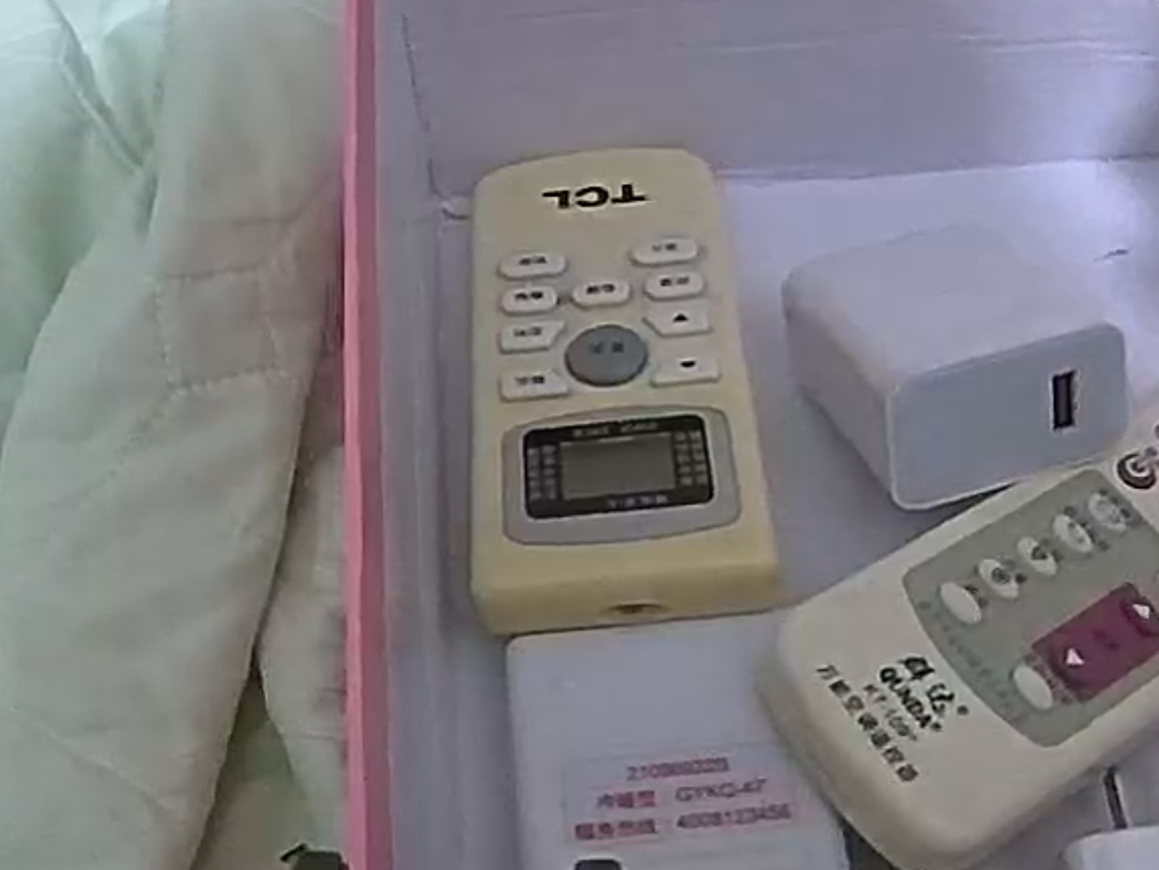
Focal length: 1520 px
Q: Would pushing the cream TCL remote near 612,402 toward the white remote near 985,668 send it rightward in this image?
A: yes
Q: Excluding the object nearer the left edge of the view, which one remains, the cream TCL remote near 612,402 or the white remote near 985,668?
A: the white remote
